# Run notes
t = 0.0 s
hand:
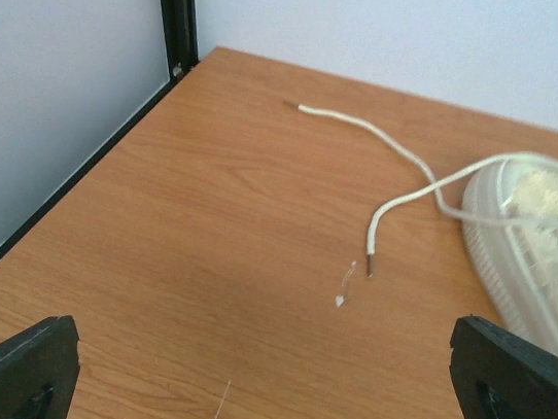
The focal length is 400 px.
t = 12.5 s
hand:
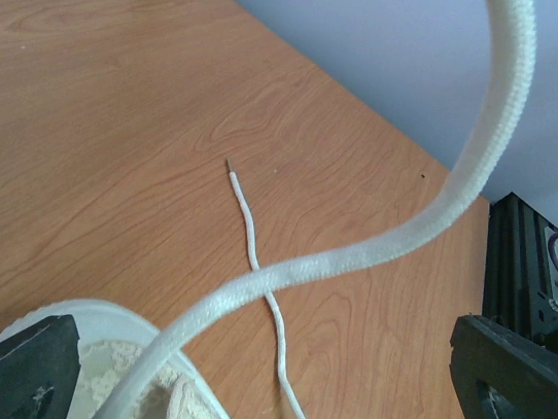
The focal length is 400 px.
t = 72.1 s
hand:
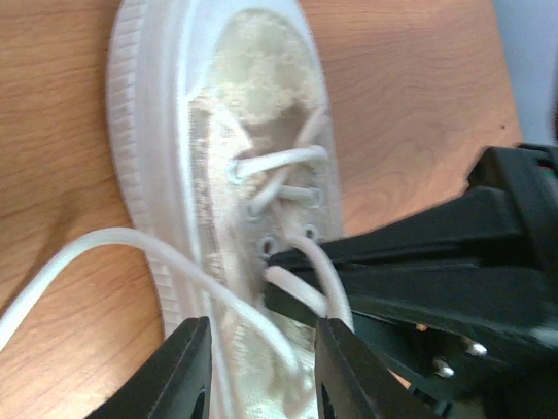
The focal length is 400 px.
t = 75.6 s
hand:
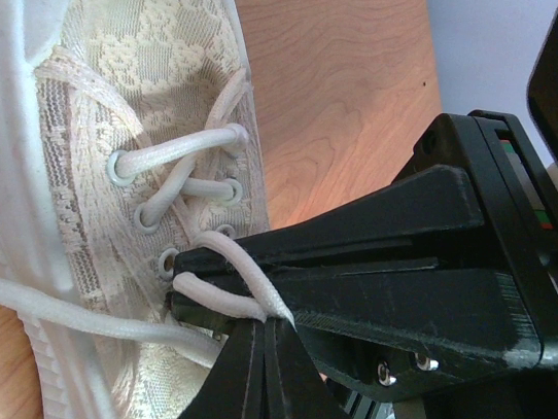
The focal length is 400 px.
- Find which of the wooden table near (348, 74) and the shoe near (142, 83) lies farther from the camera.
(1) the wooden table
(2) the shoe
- 1
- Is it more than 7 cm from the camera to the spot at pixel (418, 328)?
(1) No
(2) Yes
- 2
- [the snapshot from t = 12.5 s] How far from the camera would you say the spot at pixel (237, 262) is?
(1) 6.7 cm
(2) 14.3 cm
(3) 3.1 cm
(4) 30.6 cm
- 4
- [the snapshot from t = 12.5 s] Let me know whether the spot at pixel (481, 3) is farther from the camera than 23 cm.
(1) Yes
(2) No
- 1
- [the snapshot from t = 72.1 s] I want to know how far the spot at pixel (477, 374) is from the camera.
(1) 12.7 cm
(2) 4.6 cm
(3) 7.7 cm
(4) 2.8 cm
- 1
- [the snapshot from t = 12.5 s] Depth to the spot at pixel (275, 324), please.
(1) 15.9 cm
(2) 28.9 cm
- 2
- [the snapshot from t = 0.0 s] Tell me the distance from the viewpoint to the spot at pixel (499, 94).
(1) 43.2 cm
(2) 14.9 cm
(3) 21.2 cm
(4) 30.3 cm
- 1
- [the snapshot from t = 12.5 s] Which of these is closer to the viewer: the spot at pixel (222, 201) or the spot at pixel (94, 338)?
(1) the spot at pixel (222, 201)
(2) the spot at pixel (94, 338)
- 2
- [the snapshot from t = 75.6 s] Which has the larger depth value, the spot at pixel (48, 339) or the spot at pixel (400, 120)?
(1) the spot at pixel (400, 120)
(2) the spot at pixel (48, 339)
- 1
